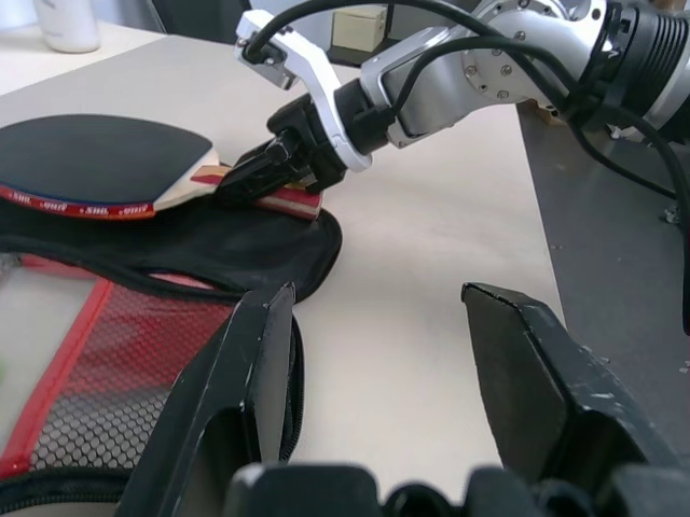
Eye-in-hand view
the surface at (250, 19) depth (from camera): 24.3 centimeters
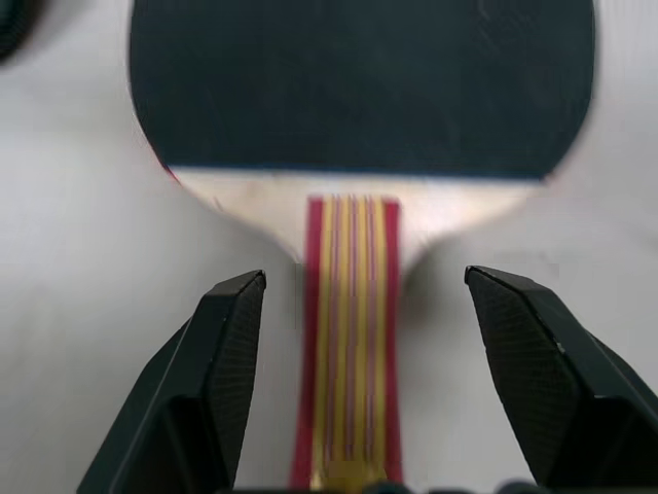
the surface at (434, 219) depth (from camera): 11.3 centimeters
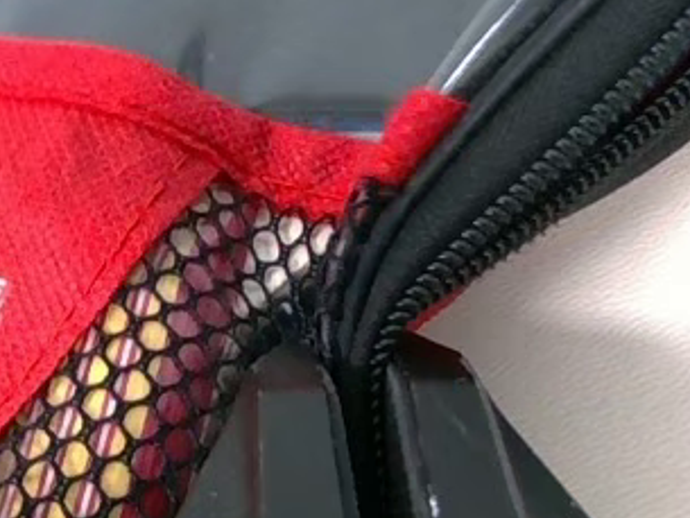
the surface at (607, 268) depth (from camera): 10.9 centimeters
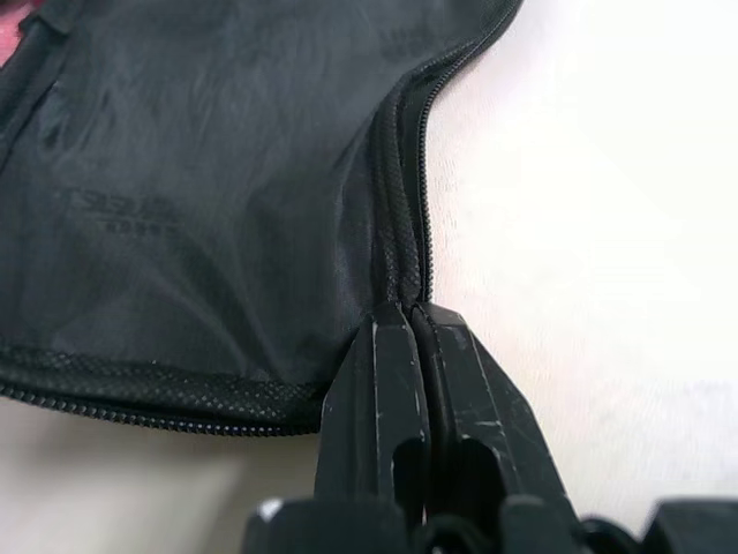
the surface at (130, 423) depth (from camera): 8.7 centimeters
